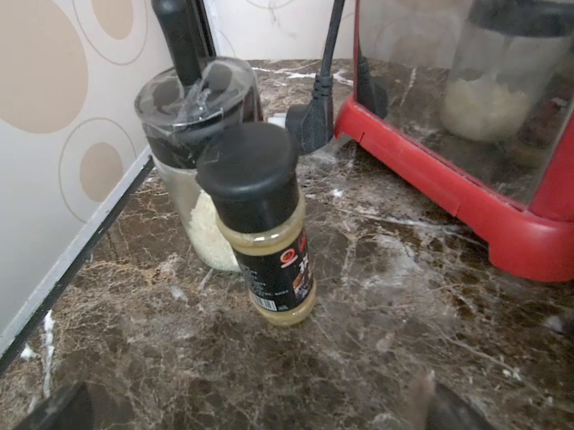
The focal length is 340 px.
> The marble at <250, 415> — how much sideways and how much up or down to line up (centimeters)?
0.1 cm left and 7.6 cm down
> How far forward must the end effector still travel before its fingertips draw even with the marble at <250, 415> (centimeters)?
4.6 cm
